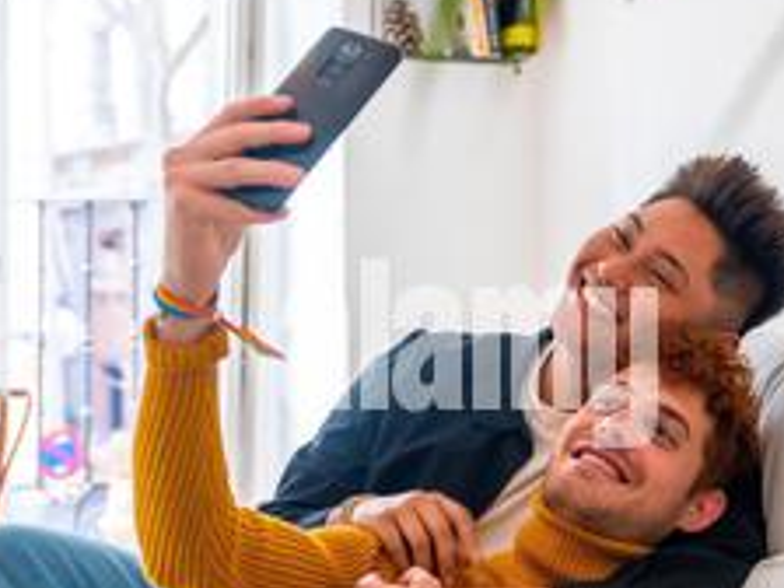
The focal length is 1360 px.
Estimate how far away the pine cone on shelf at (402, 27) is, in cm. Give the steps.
Opposite edges: (404, 0), (404, 54)
Physical size ≈ 13.4 cm
Size in the image = 54 - 0 = 54 px
Distance from the camera = focal length * physical size / size in the image = 1360 * 13.4 / 54 = 337.5 cm
